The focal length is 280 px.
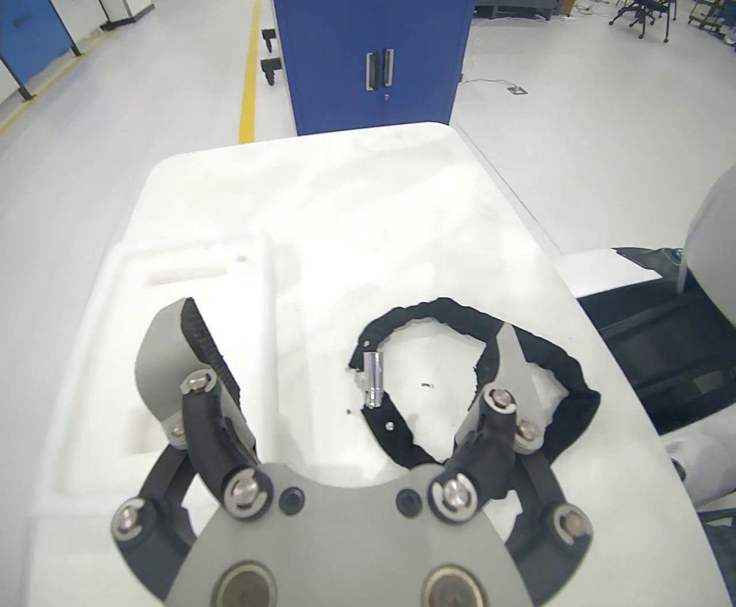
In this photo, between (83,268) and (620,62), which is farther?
(620,62)

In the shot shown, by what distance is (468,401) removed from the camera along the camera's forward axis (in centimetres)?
26.7

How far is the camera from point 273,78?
82.48 inches

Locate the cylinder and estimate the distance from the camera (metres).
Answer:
(375, 379), 0.248 metres

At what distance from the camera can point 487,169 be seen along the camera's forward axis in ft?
5.032

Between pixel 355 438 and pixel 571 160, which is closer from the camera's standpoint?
pixel 355 438

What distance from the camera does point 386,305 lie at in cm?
33.1

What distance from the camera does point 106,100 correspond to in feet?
7.169

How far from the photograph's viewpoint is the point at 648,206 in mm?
1349

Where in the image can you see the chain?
[575, 383]

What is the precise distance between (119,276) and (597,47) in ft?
15.243

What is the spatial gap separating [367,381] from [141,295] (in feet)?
0.934

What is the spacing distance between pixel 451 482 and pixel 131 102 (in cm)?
326.7

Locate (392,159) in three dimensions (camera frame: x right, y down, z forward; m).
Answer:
(0.073, -0.269, 0.492)

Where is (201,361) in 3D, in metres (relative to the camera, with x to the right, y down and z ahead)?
(-0.049, 0.017, 0.088)

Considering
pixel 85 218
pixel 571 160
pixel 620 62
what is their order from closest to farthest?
pixel 85 218, pixel 571 160, pixel 620 62

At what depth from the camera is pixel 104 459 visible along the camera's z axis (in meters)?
0.223

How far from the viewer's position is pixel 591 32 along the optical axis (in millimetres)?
2908

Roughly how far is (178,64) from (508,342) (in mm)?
3844
